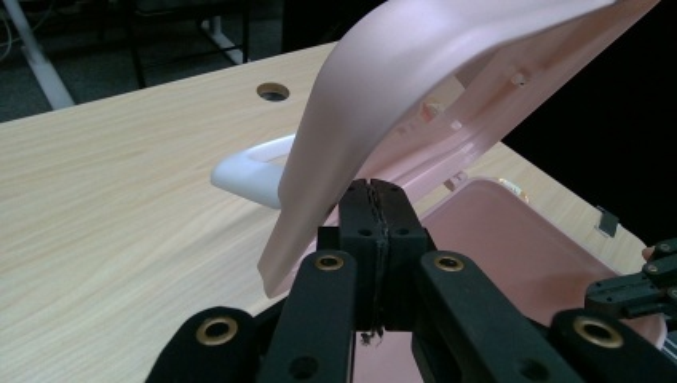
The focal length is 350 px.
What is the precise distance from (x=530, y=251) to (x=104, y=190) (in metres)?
0.411

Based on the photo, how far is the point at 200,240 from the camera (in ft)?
1.116

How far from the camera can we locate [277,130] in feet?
1.544

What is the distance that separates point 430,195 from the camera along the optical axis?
441 millimetres

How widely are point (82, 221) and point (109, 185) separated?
4.7 centimetres

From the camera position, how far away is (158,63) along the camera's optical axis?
154.8 cm

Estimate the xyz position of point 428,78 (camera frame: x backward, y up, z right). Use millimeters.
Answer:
(-72, 23, 19)

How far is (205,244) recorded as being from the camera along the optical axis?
33.9cm

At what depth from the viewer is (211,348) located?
54mm

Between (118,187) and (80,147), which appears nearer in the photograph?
(118,187)

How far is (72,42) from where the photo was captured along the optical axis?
1.539 meters

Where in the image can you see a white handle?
(251, 171)

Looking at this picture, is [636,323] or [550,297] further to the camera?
[550,297]

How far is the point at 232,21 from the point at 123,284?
78.78 inches

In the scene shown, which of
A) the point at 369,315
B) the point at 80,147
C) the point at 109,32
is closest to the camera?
the point at 369,315

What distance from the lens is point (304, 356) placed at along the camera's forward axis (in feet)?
0.162

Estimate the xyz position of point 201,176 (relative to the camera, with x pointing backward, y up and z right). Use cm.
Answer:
(-39.3, 1.7, -15.5)

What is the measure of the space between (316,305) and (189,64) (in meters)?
1.809

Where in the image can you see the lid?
[360,120]
